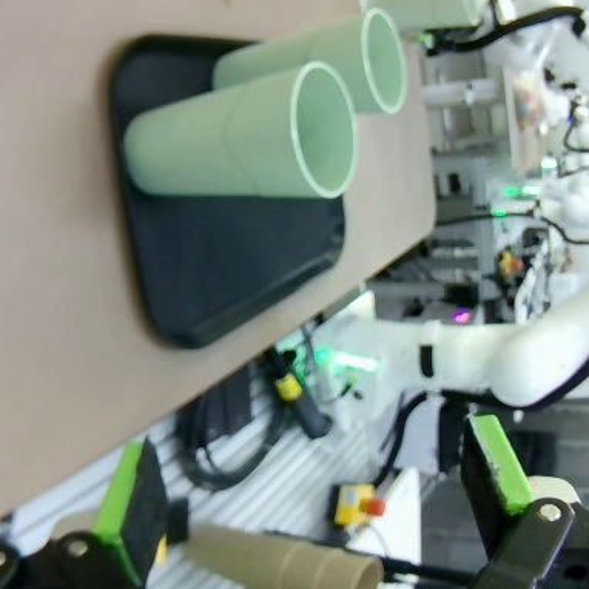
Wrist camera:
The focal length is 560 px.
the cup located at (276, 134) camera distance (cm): 32.5
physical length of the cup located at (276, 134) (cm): 17.0
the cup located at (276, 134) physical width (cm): 7.2
